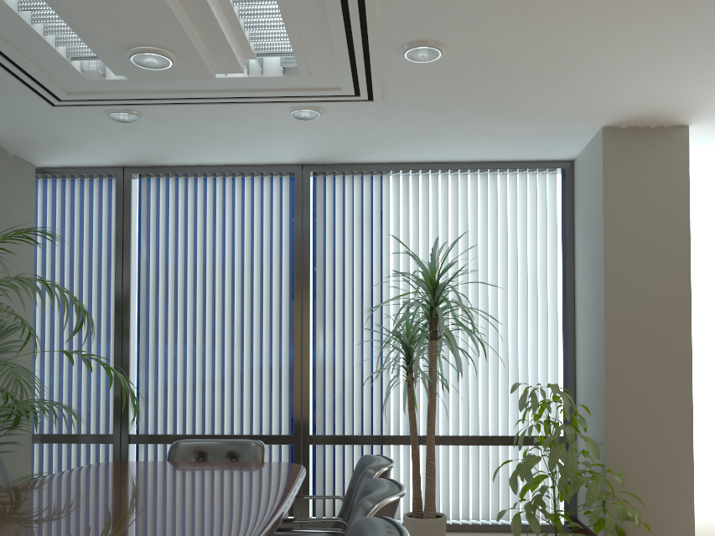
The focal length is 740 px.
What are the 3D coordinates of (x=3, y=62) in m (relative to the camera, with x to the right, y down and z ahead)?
(-1.96, -1.13, 4.26)

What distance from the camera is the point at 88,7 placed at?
328 cm

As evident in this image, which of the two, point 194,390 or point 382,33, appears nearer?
point 382,33

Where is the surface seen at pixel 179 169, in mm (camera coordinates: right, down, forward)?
(-1494, -820, 6349)

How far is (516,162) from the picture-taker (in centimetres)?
621

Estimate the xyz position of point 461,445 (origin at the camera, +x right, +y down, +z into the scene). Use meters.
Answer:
(0.87, 1.48, 6.04)

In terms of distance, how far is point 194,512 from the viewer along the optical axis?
9.40 feet

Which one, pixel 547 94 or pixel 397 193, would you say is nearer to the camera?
pixel 547 94

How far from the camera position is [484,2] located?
361 cm

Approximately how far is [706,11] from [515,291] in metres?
2.88

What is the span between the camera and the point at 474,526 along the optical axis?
581 cm

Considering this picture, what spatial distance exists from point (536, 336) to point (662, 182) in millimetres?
1570

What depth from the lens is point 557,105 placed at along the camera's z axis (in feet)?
16.2

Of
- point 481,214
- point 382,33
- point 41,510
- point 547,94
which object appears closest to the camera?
point 41,510

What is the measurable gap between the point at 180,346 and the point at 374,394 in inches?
66.7

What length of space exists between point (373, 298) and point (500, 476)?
182 cm

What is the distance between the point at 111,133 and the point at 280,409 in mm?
2533

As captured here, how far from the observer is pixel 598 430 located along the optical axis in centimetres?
522

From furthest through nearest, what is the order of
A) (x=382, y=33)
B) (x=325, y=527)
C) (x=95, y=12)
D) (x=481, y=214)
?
1. (x=481, y=214)
2. (x=325, y=527)
3. (x=382, y=33)
4. (x=95, y=12)

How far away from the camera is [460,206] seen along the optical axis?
631 cm

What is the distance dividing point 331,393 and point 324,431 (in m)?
0.34

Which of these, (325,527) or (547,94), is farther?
(325,527)

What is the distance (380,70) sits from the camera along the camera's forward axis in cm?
435
